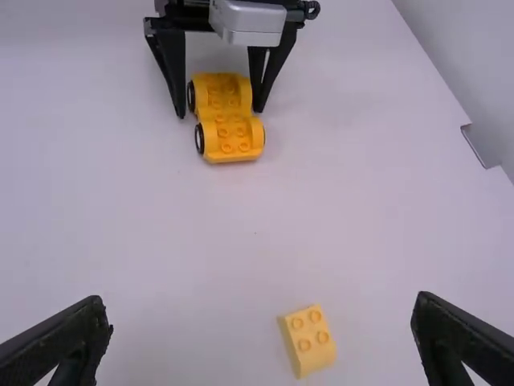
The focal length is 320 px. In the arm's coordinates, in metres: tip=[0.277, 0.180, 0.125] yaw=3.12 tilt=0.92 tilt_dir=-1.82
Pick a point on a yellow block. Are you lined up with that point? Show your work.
Yellow block: at (303, 329)
Where the gripper would land, going straight down: (200, 330)
Gap right in the image: about 0.074 m
Gap up in the image: about 0.000 m
Image right, in the arm's axes = (cos(yaw), sin(yaw)) = (cos(3.12), sin(3.12)) = (-1.000, 0.022)
Image up, in the arm's axes = (-sin(yaw), cos(yaw)) = (-0.022, -1.000)
Move = gap right * image right + gap up * image up = 0.074 * (-1.000, 0.022) + 0.000 * (-0.022, -1.000) = (-0.074, 0.002) m
Target = tip + move = (0.277, 0.180) + (-0.074, 0.002) = (0.203, 0.182) m
Distance to move = sqrt((-0.074)^2 + 0.002^2) = 0.074 m
Lined up (within 0.02 m)? 0.074 >= 0.02, so no
